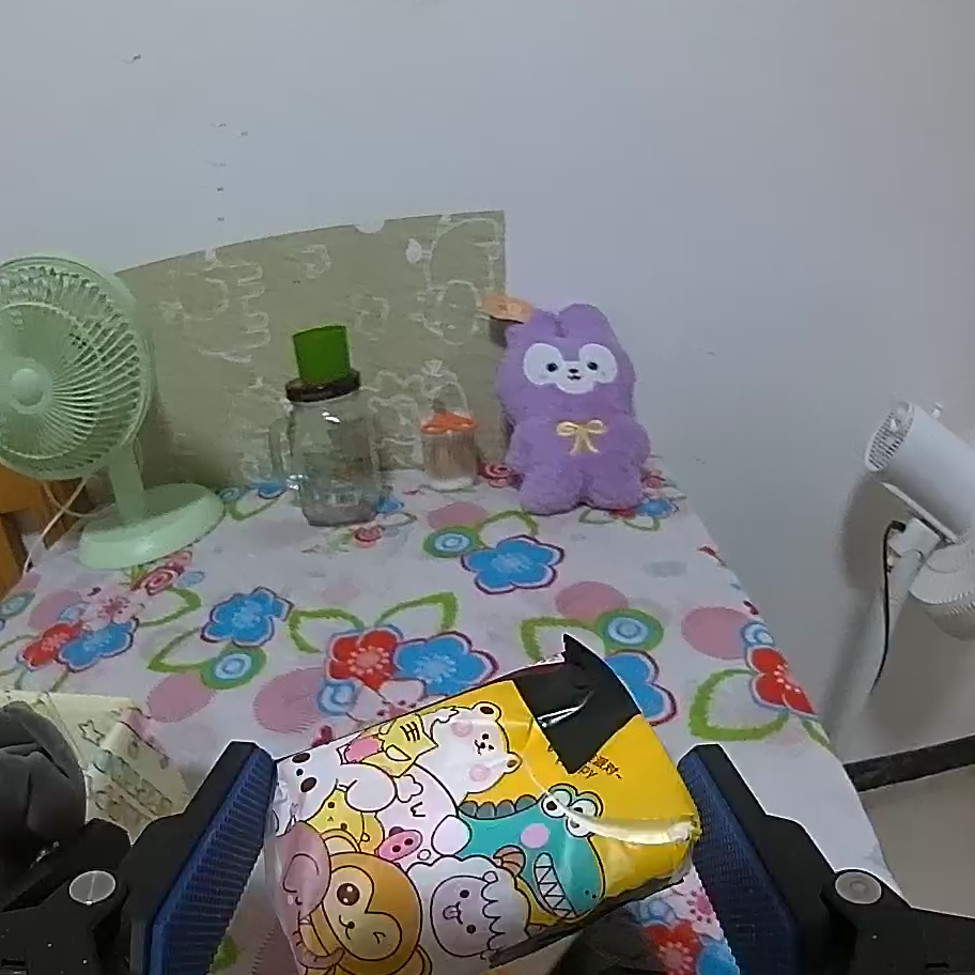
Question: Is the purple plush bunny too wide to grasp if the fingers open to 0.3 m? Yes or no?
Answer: no

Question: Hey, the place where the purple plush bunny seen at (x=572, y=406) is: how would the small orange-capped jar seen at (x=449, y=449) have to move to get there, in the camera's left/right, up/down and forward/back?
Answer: right: 0.117 m; up: 0.029 m; back: 0.063 m

